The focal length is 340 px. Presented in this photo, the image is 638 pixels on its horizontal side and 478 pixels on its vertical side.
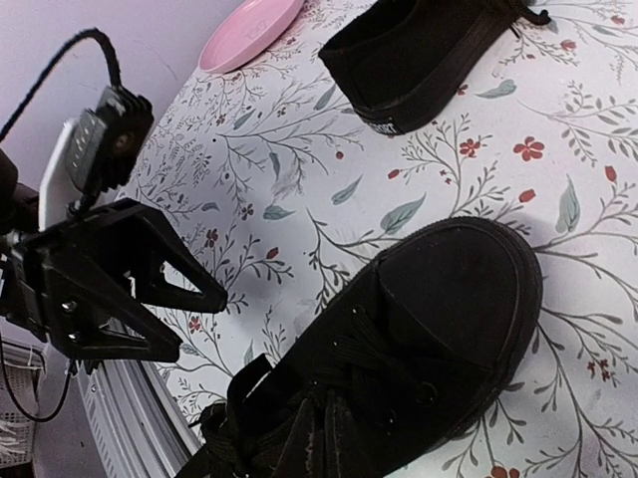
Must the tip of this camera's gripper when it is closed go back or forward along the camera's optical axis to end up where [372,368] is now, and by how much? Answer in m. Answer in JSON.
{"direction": "forward", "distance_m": 0.027}

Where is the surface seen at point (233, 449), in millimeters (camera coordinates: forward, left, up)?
(115, 35, -85)

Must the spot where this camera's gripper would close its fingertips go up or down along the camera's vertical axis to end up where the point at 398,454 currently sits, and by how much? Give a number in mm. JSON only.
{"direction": "down", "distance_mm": 31}

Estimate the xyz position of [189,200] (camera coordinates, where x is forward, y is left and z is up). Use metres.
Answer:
(0.342, 0.139, 0.039)

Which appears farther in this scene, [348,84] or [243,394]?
[348,84]

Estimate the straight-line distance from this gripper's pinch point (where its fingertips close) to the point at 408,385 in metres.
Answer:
0.033

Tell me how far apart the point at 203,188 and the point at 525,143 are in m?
0.291

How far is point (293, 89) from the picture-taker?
30.8cm

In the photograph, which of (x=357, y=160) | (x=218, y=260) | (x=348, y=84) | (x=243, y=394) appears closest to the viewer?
(x=243, y=394)

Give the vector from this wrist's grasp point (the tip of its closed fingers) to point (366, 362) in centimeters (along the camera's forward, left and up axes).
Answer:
(2.9, -1.6, 0.5)

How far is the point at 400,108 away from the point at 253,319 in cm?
16.8

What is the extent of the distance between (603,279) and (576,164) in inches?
2.41

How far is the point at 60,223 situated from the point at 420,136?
0.227 metres

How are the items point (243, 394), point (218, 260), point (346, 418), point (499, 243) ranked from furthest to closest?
point (218, 260) > point (243, 394) > point (499, 243) > point (346, 418)

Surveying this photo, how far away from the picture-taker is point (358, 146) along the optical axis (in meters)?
0.231

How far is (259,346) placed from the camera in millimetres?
216

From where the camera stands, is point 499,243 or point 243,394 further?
point 243,394

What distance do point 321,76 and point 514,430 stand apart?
30.5 centimetres

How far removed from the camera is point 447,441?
0.409 ft

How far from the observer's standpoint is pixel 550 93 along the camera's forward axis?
159mm

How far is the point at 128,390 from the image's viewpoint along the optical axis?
0.295 meters

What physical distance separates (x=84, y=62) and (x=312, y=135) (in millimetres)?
510

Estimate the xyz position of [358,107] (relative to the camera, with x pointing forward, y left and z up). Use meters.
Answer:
(0.201, -0.024, 0.081)

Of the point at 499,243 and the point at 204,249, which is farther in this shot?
the point at 204,249

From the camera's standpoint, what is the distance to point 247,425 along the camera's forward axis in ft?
0.412

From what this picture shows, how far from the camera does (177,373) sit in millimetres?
254

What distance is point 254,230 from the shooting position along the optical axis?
0.261m
